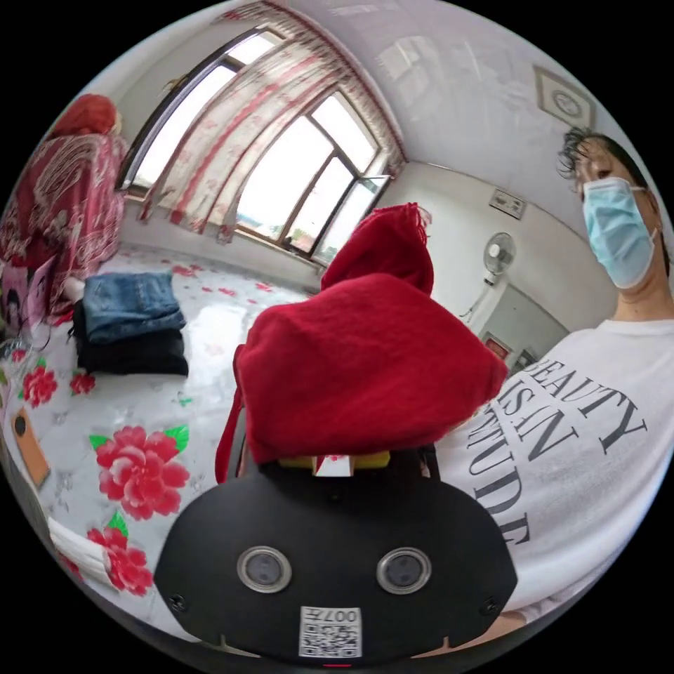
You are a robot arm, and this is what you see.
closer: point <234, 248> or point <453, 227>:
point <234, 248>
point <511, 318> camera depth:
6.4 ft
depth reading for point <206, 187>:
3.6 ft
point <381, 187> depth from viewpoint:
6.6 ft
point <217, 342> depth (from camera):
2.3 ft
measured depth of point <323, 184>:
6.7 ft
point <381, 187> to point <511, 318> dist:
7.8 ft
